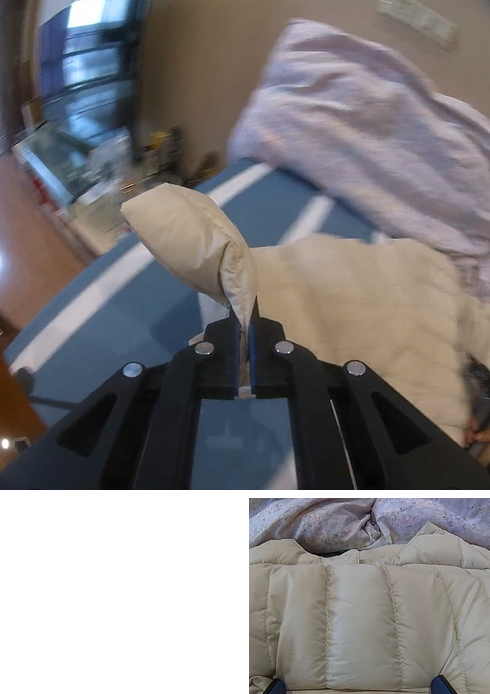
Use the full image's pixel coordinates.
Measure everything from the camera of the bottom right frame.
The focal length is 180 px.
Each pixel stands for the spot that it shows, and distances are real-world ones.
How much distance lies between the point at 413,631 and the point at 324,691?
68 millimetres

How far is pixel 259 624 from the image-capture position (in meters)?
0.100

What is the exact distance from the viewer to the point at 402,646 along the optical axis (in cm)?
10.3

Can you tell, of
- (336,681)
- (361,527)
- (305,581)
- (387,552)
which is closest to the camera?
(336,681)

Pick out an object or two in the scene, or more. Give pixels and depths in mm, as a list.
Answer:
- lilac floral duvet [273, 501]: 205 mm

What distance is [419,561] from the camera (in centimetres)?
17.6

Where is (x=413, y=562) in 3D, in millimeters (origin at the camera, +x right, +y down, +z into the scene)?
(45, -35, 174)

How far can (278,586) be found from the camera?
113 mm

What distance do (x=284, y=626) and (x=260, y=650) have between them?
24mm

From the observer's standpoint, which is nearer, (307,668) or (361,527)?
(307,668)

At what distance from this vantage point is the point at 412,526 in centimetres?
21.7

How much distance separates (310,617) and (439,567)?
13.2 cm

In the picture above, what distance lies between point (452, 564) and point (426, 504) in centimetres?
9.2

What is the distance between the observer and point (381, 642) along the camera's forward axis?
4.00 inches

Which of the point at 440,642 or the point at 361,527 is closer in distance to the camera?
the point at 440,642

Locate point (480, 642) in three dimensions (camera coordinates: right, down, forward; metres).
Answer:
(0.085, 0.031, 0.111)

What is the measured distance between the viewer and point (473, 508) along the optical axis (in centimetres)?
18.0

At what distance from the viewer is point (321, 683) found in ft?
0.307
